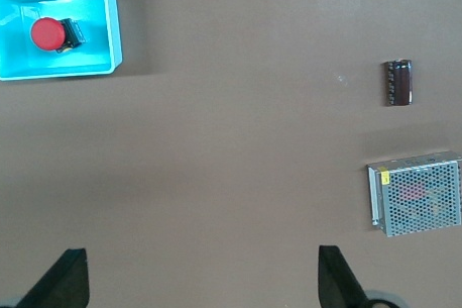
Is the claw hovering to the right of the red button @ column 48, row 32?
yes
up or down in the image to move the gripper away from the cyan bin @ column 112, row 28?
down
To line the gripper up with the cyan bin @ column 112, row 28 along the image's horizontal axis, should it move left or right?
left
